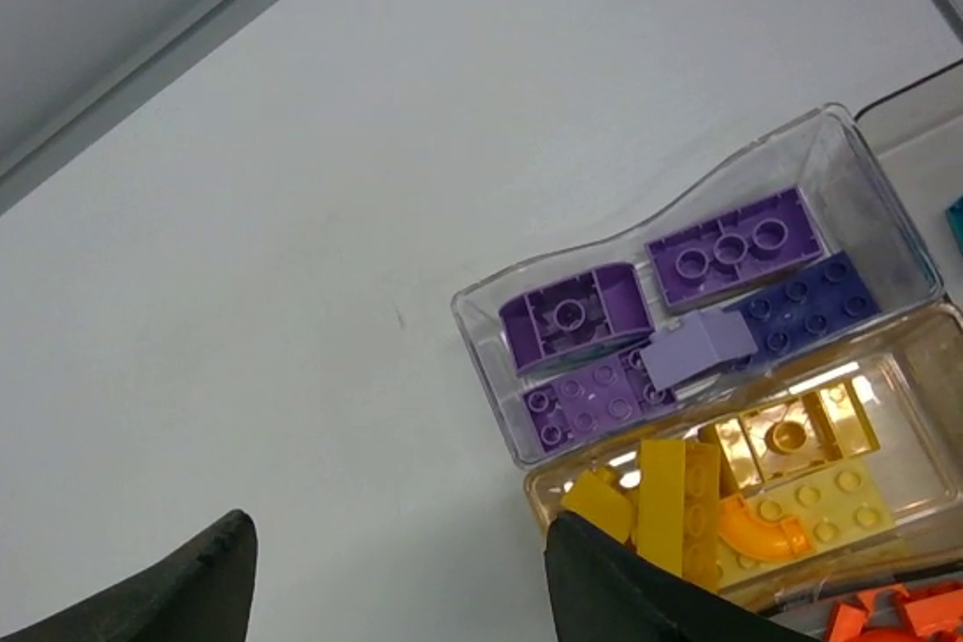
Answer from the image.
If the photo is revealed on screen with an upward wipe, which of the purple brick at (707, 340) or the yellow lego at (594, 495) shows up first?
the yellow lego
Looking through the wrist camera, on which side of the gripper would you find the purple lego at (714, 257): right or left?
right
